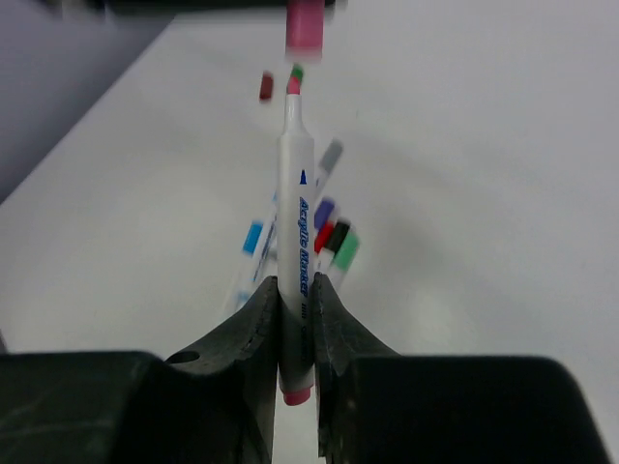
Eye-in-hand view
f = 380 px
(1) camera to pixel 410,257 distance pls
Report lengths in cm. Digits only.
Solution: 29.3
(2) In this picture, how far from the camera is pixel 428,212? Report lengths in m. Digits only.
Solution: 0.300
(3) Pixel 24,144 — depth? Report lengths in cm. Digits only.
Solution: 51.6
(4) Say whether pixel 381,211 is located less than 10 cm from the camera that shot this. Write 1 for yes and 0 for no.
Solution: 0
